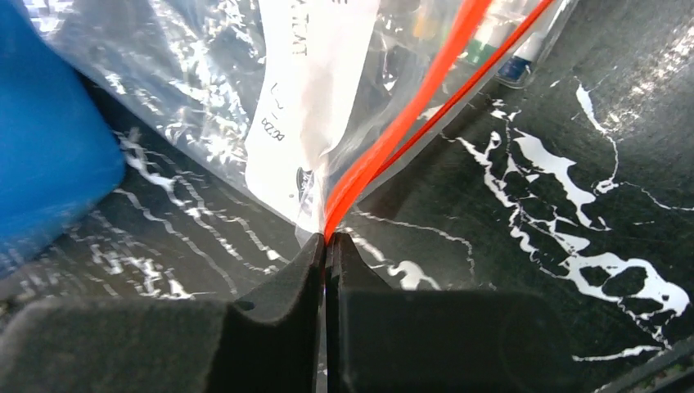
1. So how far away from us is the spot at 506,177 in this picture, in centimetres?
14.9 centimetres
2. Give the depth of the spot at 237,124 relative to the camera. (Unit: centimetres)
20.4 centimetres
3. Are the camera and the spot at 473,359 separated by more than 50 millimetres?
no
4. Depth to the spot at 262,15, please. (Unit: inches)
6.6 inches
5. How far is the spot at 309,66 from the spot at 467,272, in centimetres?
12.4 centimetres
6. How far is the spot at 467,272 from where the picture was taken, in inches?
6.8 inches
